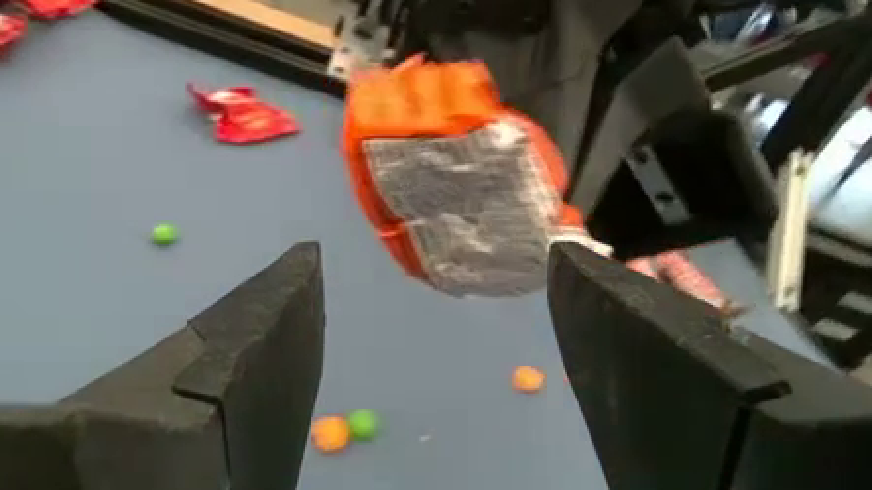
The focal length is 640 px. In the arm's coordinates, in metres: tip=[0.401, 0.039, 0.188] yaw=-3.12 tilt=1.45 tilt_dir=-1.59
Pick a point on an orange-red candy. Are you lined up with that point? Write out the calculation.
Orange-red candy: at (331, 433)
Spot straight below the gripper: below the image
Error right in the image ≈ 0.026 m
Error up in the image ≈ 0.120 m
Image right, in the arm's axes = (cos(yaw), sin(yaw)) = (cos(-3.12), sin(-3.12)) = (-1.000, -0.022)
Image up, in the arm's axes = (-sin(yaw), cos(yaw)) = (0.022, -1.000)
Move = error right · image right + error up · image up = 0.026 · (-1.000, -0.022) + 0.120 · (0.022, -1.000) = (-0.023, -0.121) m
New position = tip + move = (0.401, 0.039) + (-0.023, -0.121) = (0.378, -0.082) m
Length of the move = √((-0.023)² + (-0.121)²) = 0.123 m
Lined up (within 0.02 m)? 0.123 ≥ 0.02, so no
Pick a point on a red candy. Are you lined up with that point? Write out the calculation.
Red candy: at (249, 122)
Spot straight below the gripper: below the image
Error right in the image ≈ -0.065 m
Error up in the image ≈ 0.371 m
Image right, in the arm's axes = (cos(yaw), sin(yaw)) = (cos(-3.12), sin(-3.12)) = (-1.000, -0.022)
Image up, in the arm's axes = (-sin(yaw), cos(yaw)) = (0.022, -1.000)
Move = error right · image right + error up · image up = -0.065 · (-1.000, -0.022) + 0.371 · (0.022, -1.000) = (0.073, -0.370) m
New position = tip + move = (0.401, 0.039) + (0.073, -0.370) = (0.474, -0.331) m
Length of the move = √(0.073² + (-0.370)²) = 0.377 m
Lined up (within 0.02 m)? 0.377 ≥ 0.02, so no
